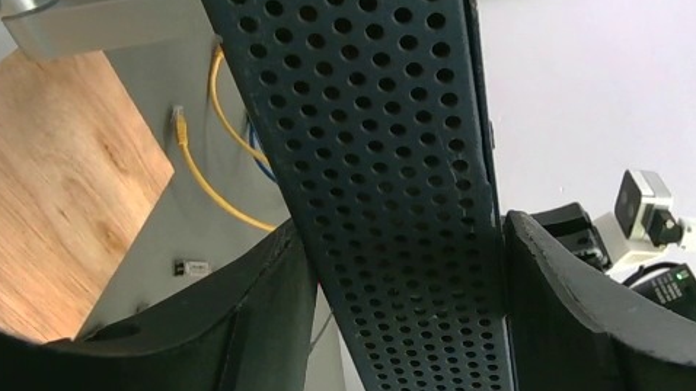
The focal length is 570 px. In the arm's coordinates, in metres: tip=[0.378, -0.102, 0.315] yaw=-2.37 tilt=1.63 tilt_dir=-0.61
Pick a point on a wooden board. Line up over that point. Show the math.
Wooden board: at (51, 170)
Spot straight below the gripper: left of the picture
Gap right in the picture ~ 0.067 m
Gap up in the picture ~ 0.190 m
Picture right, in the arm's axes = (cos(yaw), sin(yaw)) = (cos(-2.37), sin(-2.37)) = (-0.717, -0.697)
Picture up, in the arm's axes = (-sin(yaw), cos(yaw)) = (0.697, -0.717)
Move = gap right * picture right + gap up * picture up = 0.067 * (-0.717, -0.697) + 0.190 * (0.697, -0.717) = (0.084, -0.183) m
Goal = tip + move = (0.378, -0.102) + (0.084, -0.183) = (0.462, -0.285) m
Distance to move = sqrt(0.084**2 + (-0.183)**2) = 0.201 m
Lined up already (within 0.02 m)? 0.201 >= 0.02, so no
